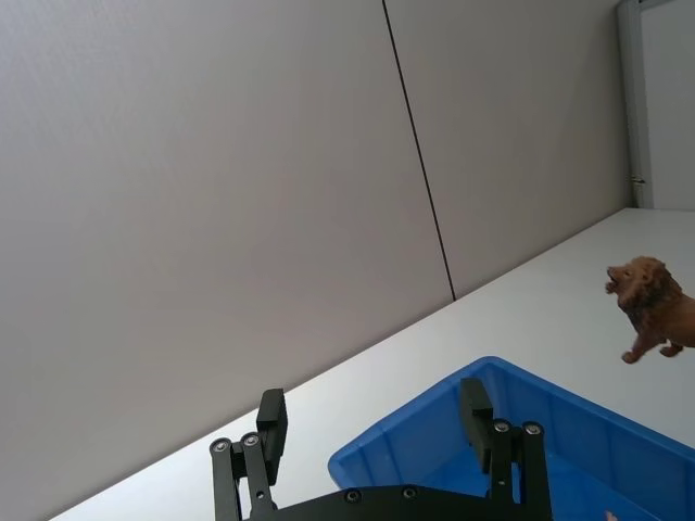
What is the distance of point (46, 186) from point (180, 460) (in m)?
0.315

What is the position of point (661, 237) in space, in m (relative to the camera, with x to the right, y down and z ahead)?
(0.483, -0.026, 0.655)

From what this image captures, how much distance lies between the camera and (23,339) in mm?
397

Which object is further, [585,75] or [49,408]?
[585,75]

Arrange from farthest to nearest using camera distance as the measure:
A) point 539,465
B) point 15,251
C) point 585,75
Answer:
point 585,75, point 15,251, point 539,465

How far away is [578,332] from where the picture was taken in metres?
0.495

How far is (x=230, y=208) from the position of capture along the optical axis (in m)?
0.473

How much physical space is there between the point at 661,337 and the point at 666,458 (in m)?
0.072

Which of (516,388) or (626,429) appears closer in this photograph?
(626,429)

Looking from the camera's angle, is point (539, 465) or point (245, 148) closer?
point (539, 465)

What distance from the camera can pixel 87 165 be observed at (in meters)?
0.406

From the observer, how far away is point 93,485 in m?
0.448

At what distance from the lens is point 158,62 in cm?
42.4

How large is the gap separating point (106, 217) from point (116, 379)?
0.168 meters

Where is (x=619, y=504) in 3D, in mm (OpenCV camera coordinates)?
(187, 173, 294)

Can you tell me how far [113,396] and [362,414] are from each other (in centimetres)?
26.2

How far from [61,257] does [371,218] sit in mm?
345

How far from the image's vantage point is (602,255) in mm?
650

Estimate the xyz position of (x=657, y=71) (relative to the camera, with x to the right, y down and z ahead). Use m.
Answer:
(0.477, -0.284, 0.656)

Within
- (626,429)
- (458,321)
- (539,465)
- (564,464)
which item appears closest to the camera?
(539,465)

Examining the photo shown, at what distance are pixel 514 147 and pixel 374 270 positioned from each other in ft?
0.974

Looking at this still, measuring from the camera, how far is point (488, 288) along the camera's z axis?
64.7 centimetres

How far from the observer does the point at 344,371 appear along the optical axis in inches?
21.55
